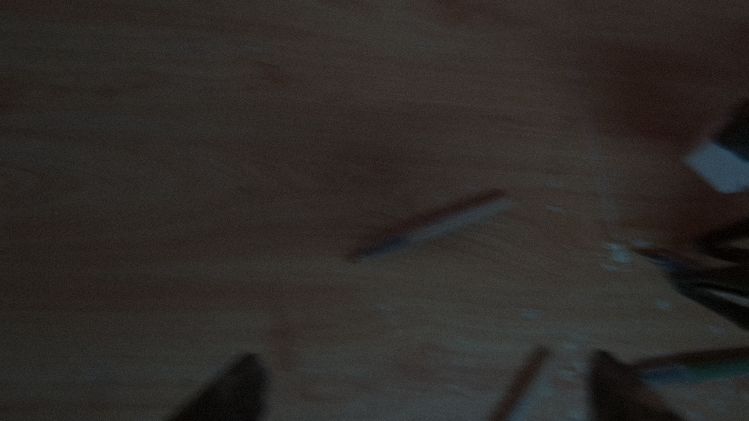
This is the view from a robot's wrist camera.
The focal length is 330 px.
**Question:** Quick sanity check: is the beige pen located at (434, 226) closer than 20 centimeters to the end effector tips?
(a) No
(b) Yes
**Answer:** b

